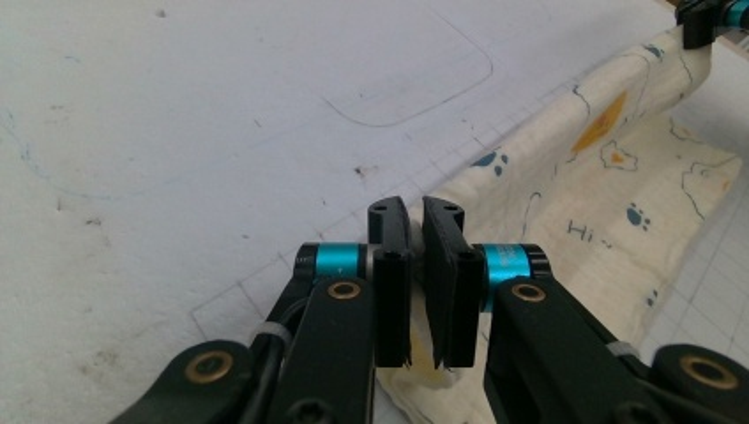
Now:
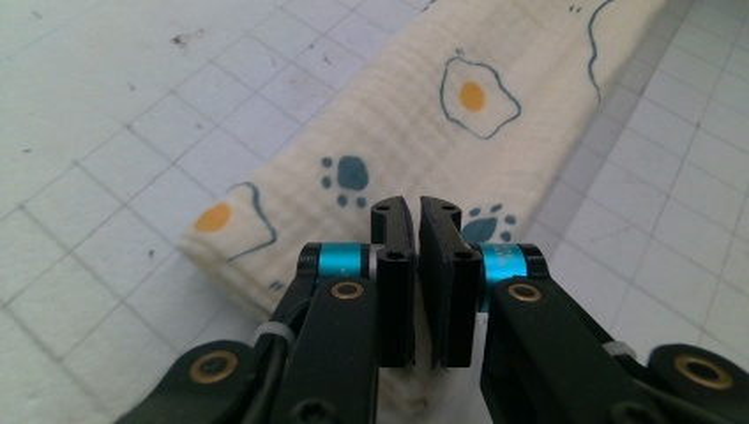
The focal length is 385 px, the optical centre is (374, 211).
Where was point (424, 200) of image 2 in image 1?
on the gripper
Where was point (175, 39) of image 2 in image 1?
[356, 170]
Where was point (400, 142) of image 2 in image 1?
hidden
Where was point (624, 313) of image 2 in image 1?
out of view
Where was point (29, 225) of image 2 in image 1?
[243, 301]
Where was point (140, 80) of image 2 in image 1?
[330, 197]
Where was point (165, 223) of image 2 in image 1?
hidden
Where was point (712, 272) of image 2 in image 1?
out of view
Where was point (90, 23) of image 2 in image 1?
[295, 140]
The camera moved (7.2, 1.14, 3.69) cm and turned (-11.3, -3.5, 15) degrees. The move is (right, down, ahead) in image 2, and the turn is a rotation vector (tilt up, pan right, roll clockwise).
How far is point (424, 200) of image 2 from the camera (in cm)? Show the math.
Match in image 1: it moves with the camera, so can't triangulate
Estimated depth ≈ 9.9 cm
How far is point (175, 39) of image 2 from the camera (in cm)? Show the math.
Match in image 1: (356, 170)
Lens distortion: small
Without the rotation = (356, 170) rotated by (11.3, 3.5, -15) degrees = (359, 95)
Disparity in x = 359 − 175 = 184 px
Pixels from centre = 359 − 374 = -15 px
Depth = (focal length × move right − pixels from centre × move ahead) / disparity = (385 × 7.2 − (-15) × 3.69) / 184 = (2772 − (-55.35)) / 184 = 2827.35 / 184 = 15.4 cm
